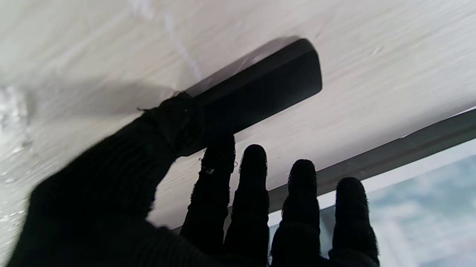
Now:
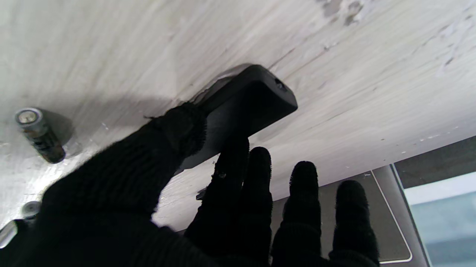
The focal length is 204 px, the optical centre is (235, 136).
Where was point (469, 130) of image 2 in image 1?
[285, 178]
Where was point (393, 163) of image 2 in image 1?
hidden
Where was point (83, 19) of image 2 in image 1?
out of view
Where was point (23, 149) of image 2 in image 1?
out of view
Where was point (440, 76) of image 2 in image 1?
hidden
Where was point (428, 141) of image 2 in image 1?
hidden
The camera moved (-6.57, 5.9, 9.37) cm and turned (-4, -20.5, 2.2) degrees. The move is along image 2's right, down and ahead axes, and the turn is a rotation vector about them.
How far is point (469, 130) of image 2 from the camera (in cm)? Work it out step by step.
Match in image 1: (285, 178)
Lens distortion: too large to triangulate
Depth by eye ≈ 25.8 cm
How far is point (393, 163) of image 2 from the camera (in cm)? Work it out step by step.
Match in image 1: hidden, so can't triangulate
Depth by eye ≈ 35.0 cm
